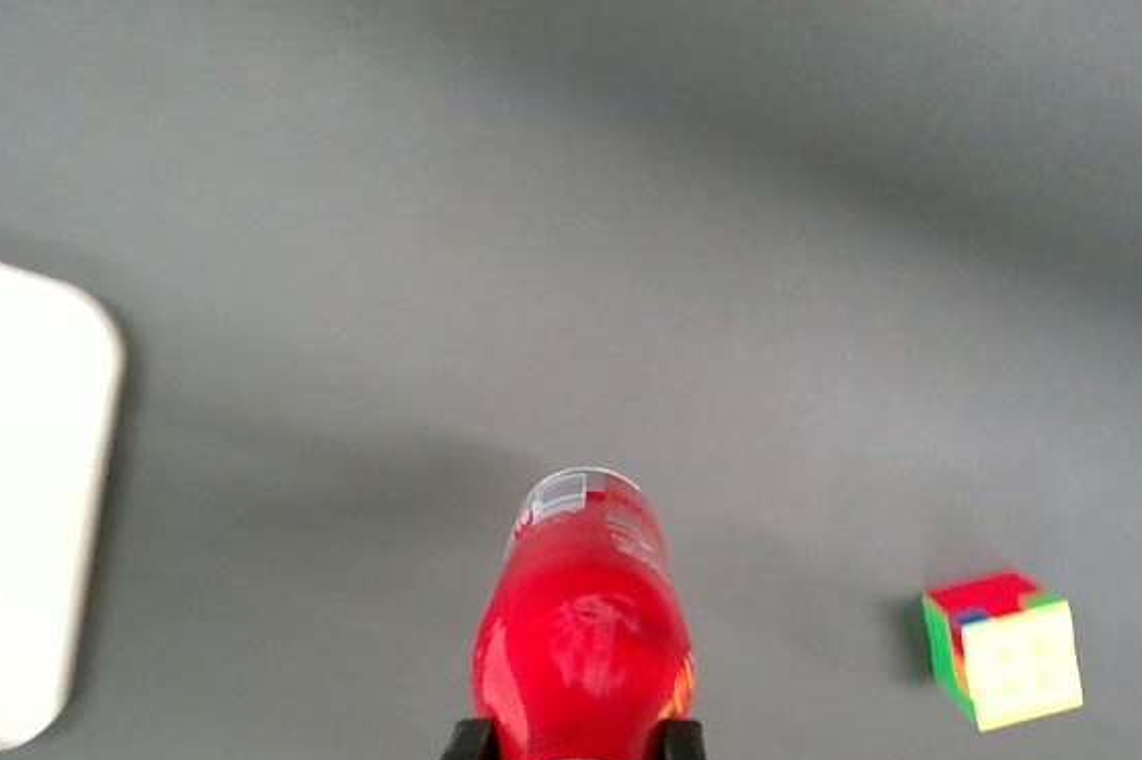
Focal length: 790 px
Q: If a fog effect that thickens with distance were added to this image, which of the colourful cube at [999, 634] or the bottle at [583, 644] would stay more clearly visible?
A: the bottle
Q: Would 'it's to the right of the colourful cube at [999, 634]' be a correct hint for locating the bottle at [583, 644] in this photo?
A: no
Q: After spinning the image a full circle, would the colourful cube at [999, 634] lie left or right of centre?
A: right
